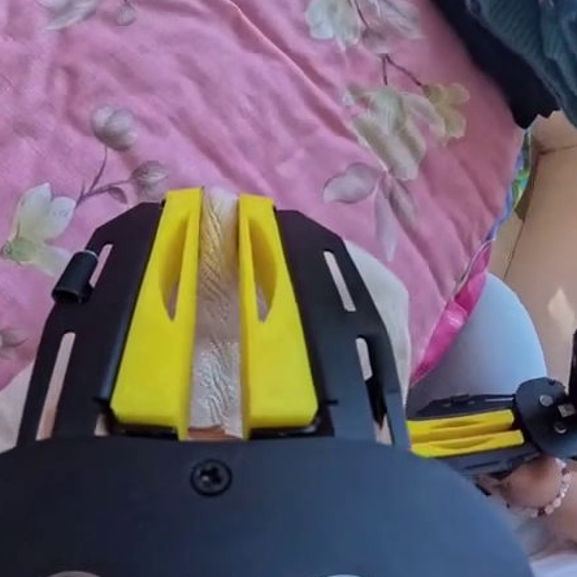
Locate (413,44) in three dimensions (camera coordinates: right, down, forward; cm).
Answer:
(15.1, -25.6, 33.6)

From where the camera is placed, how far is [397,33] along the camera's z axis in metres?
0.33

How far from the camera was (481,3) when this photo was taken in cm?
27.8

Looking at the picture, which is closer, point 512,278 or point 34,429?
point 34,429

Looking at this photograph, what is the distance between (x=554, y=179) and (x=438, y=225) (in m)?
1.51

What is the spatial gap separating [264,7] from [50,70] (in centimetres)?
20.0

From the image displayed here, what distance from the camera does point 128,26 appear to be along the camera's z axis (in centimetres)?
21.8

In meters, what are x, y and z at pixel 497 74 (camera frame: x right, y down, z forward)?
(0.278, -0.246, 0.374)

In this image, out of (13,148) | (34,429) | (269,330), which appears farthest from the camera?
(13,148)

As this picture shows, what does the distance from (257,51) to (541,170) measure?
1.74 m

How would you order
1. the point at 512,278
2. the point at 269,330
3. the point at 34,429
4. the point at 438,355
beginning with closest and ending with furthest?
the point at 34,429, the point at 269,330, the point at 438,355, the point at 512,278

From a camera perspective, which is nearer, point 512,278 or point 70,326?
point 70,326

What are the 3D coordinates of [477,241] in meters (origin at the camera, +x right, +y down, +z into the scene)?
(0.220, -0.044, 0.400)

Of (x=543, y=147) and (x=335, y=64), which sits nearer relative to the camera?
(x=335, y=64)

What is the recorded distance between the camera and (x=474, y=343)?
17.04 inches

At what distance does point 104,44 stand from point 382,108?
26.0 cm

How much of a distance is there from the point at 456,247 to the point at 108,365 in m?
0.39

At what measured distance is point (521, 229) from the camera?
1432mm

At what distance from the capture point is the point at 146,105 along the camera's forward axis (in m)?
0.23

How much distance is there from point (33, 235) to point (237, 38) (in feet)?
0.75

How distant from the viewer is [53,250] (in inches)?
7.99

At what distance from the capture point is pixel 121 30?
0.22 m

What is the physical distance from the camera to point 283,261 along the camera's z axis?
0.10 meters
